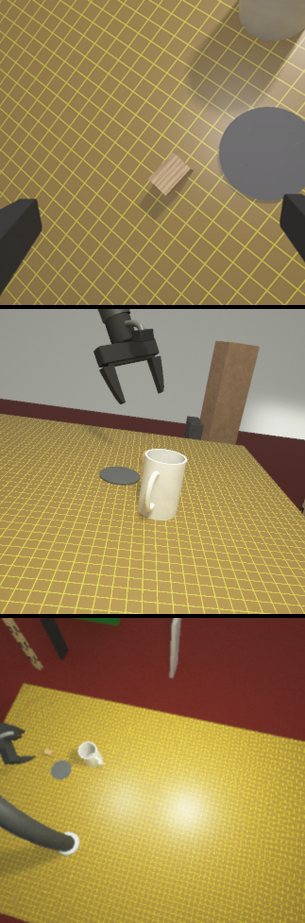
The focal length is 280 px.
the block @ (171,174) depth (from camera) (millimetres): 265
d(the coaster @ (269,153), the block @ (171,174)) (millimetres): 102
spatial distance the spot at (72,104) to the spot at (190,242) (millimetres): 214
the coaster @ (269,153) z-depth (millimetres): 276
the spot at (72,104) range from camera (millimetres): 342
